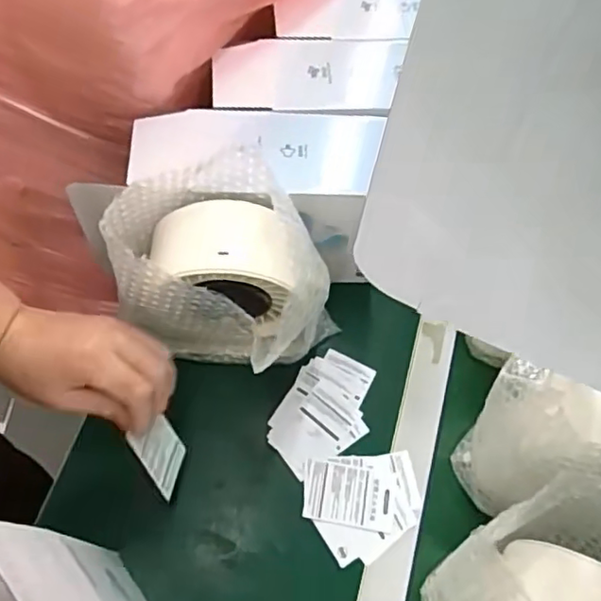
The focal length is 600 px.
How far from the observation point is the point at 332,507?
56.6 cm

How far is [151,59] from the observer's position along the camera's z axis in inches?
19.99

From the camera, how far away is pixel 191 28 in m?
0.520

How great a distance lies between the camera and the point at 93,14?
471 millimetres

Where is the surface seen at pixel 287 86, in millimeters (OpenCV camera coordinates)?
(-12, -205, 577)

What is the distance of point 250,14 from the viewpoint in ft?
1.893

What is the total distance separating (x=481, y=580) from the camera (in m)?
0.414

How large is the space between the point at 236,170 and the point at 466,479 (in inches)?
14.37

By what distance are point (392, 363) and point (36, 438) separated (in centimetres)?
61.1

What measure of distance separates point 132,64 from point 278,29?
0.553ft

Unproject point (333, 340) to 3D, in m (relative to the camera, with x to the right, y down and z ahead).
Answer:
(0.035, 0.043, 0.642)

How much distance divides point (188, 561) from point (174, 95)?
424mm

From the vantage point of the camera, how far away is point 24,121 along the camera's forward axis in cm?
64.2

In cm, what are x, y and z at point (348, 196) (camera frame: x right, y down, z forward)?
(4.2, -9.2, 53.4)

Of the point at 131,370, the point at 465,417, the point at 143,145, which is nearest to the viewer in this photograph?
the point at 131,370

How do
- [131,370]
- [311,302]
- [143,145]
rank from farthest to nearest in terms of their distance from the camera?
[143,145] > [311,302] > [131,370]

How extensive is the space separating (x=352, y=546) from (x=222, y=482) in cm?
13.4

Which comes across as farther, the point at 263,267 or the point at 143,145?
the point at 143,145

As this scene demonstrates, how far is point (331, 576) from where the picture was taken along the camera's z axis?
0.542 m

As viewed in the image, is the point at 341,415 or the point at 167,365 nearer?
the point at 167,365

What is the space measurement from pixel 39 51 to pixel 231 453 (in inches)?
15.85

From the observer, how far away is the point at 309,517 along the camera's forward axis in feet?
1.839

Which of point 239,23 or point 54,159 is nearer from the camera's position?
point 239,23
